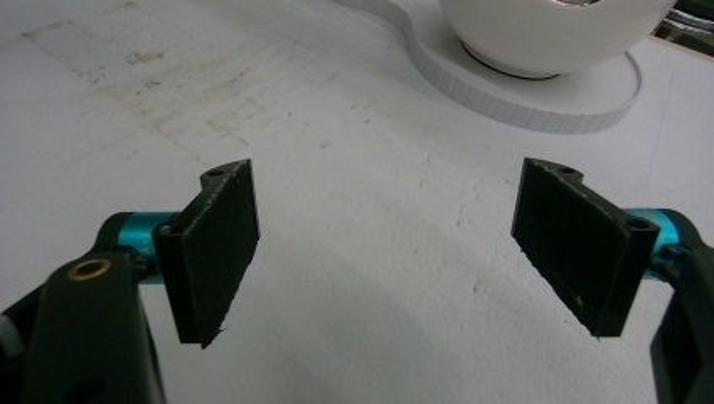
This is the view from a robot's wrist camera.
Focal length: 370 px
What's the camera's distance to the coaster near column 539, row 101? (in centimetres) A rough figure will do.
22

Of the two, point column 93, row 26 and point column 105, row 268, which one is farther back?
point column 93, row 26

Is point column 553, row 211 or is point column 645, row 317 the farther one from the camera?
point column 645, row 317

